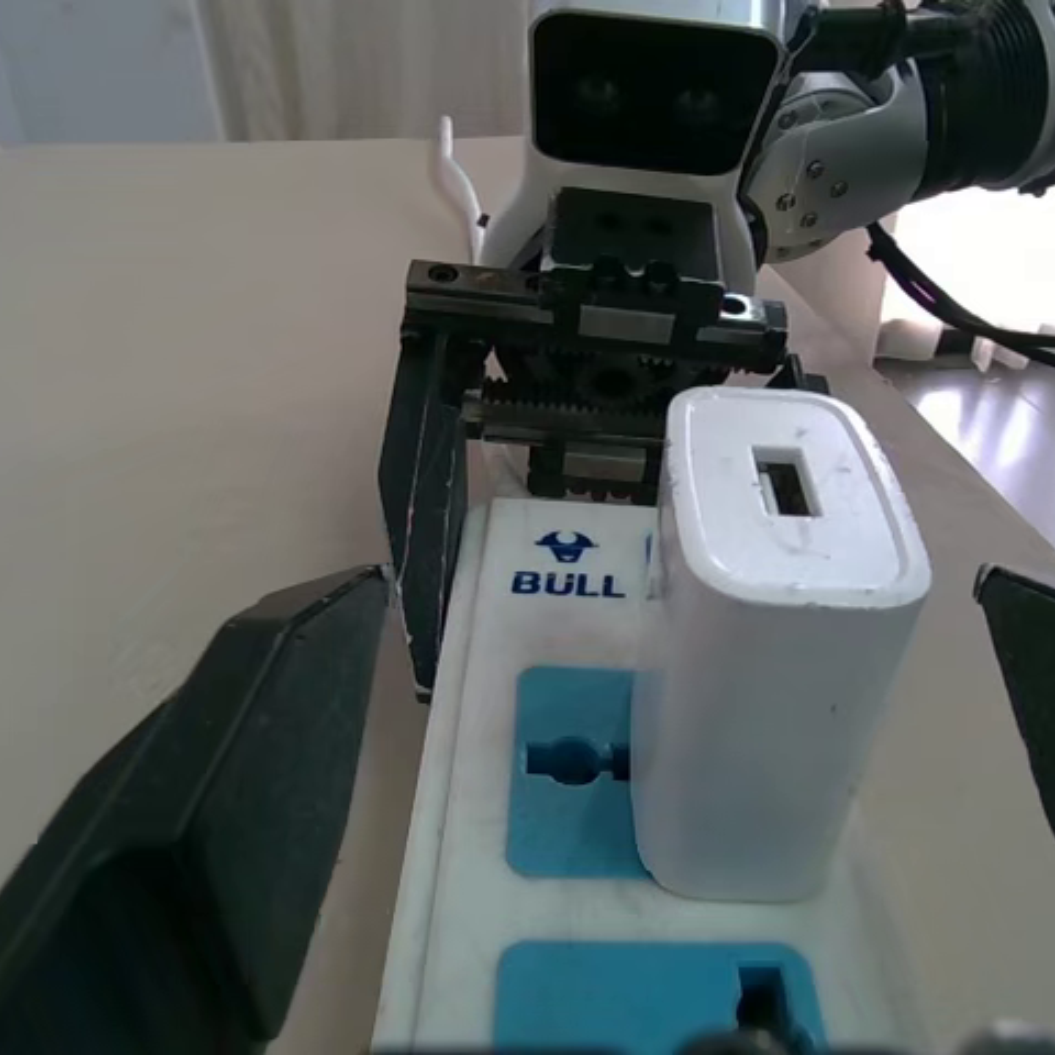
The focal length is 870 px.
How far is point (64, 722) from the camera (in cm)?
17.2
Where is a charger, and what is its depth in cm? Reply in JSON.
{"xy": [776, 638], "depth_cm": 8.5}
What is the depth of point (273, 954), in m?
0.068
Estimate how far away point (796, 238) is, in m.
0.266
